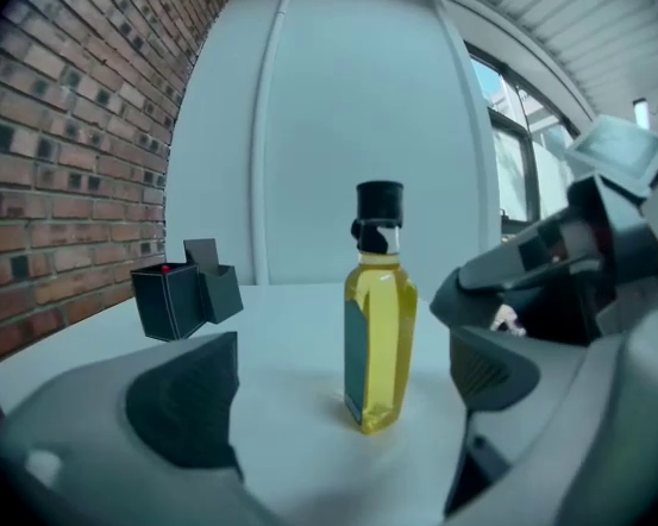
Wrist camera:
[INFO] the bottle seen at <376, 324> depth (from camera) (cm): 10.7
[INFO] pixel <428, 142> → the bottle seen at <376, 324> length (cm): 71.8
[INFO] pixel <375, 244> range from camera (cm): 11.2
